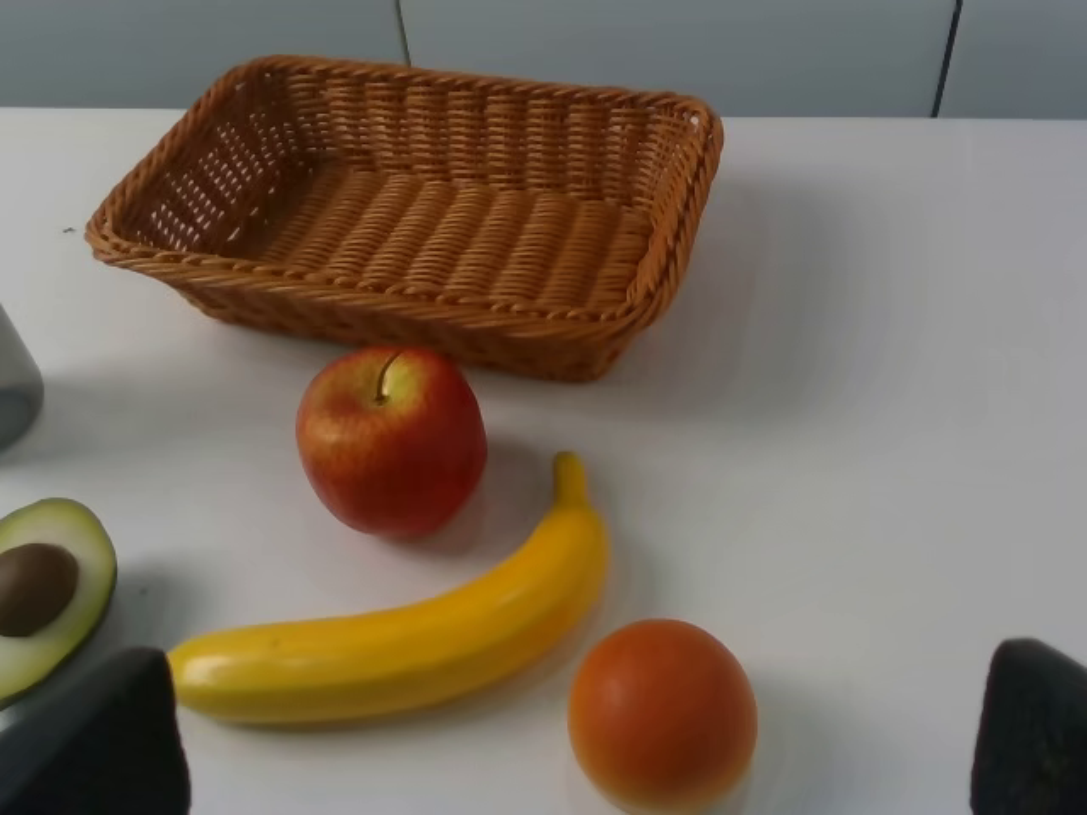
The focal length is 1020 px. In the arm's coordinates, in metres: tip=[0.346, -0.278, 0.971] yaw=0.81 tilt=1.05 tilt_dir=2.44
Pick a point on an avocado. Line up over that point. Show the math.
Avocado: at (58, 559)
Spot straight below the gripper: below the image
Gap right in the image: about -0.222 m
Gap up in the image: about 0.158 m
Image right, in the arm's axes = (cos(yaw), sin(yaw)) = (cos(0.81), sin(0.81)) = (0.689, 0.724)
Image up, in the arm's axes = (-sin(yaw), cos(yaw)) = (-0.724, 0.689)
Move = gap right * image right + gap up * image up = -0.222 * (0.689, 0.724) + 0.158 * (-0.724, 0.689) = (-0.267, -0.052) m
New position = tip + move = (0.346, -0.278) + (-0.267, -0.052) = (0.079, -0.330) m
Distance to move = sqrt((-0.267)^2 + (-0.052)^2) = 0.272 m
Already lined up (within 0.02 m)? 0.272 >= 0.02, so no
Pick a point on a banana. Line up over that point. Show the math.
Banana: at (394, 661)
Spot straight below the gripper: below the image
Gap right in the image: about -0.084 m
Gap up in the image: about 0.109 m
Image right, in the arm's axes = (cos(yaw), sin(yaw)) = (cos(0.81), sin(0.81)) = (0.689, 0.724)
Image up, in the arm's axes = (-sin(yaw), cos(yaw)) = (-0.724, 0.689)
Move = gap right * image right + gap up * image up = -0.084 * (0.689, 0.724) + 0.109 * (-0.724, 0.689) = (-0.137, 0.014) m
New position = tip + move = (0.346, -0.278) + (-0.137, 0.014) = (0.209, -0.264) m
Distance to move = sqrt((-0.137)^2 + 0.014^2) = 0.138 m
Already lined up (within 0.02 m)? 0.138 >= 0.02, so no
